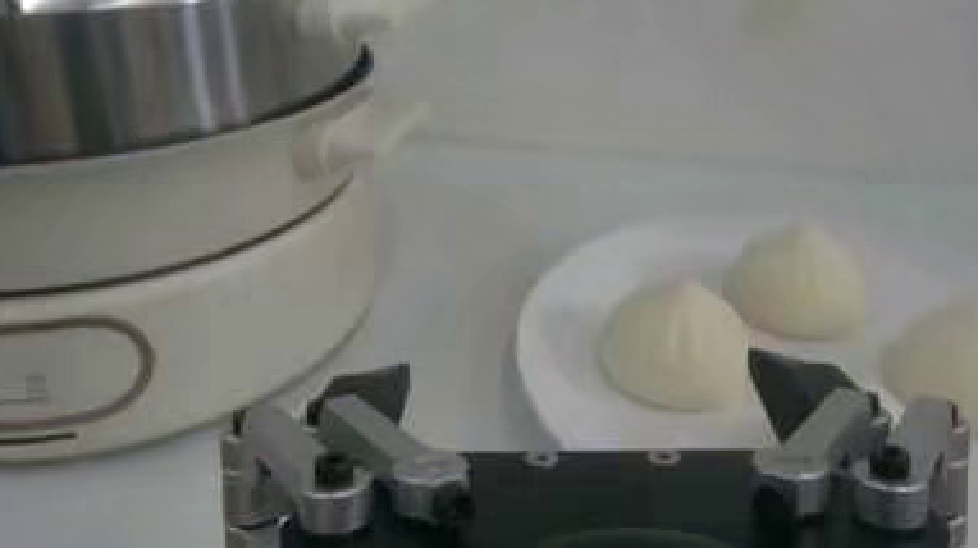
For the baozi at (677, 344), the width is 7.7 cm.
In the depth comparison of the baozi at (677, 344) and the steamer at (52, 180), the closer one is the steamer.
